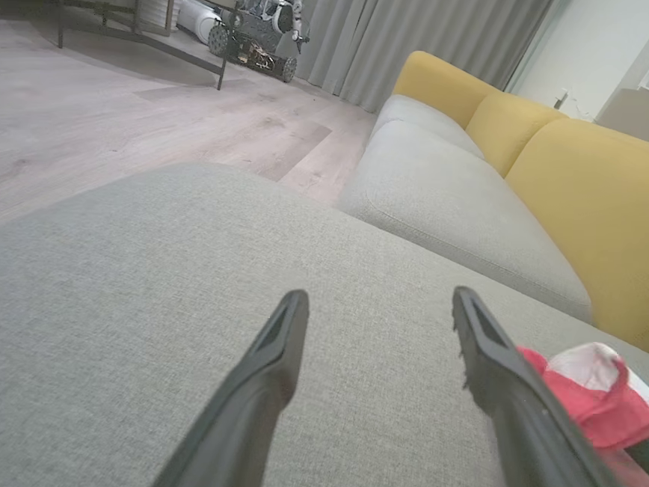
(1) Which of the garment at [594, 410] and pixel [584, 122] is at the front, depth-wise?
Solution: garment at [594, 410]
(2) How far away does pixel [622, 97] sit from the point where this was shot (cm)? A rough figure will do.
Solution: 147
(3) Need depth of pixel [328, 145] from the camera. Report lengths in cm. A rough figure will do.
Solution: 210
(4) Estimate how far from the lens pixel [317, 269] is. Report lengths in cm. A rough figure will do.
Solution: 35
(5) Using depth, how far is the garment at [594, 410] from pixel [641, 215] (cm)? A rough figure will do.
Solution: 73
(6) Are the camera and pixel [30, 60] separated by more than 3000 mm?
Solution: No
